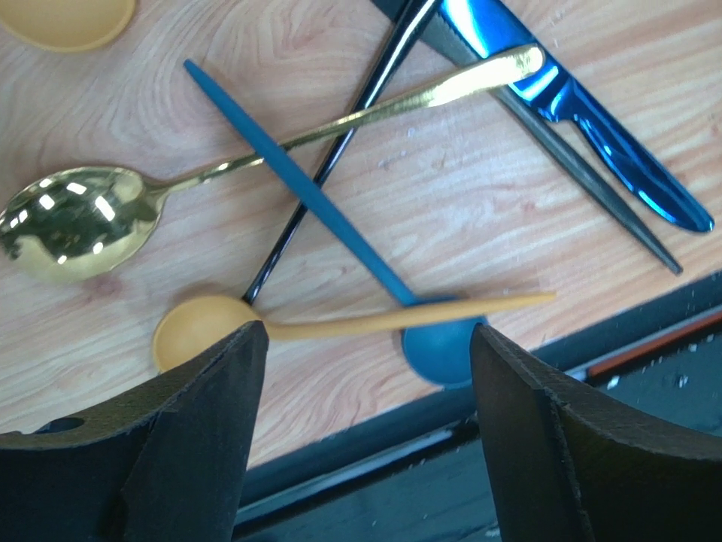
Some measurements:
Prompt: How far is the iridescent blue knife at (583, 113) from me, looking through this camera? Reply in plain English.
Response: Looks like 20 centimetres.

Prompt: i need the depth for point (167, 233)
Reply in plain English.
Response: Roughly 20 centimetres.

Prompt: What's the distance from my viewpoint to the shiny gold spoon at (74, 220)? Reply in plain English.
Response: About 17 centimetres from the camera.

Prompt: Could you figure out which of point (603, 409) and the teal spoon at (441, 352) is farther away? Reply in plain English.
Response: The teal spoon at (441, 352).

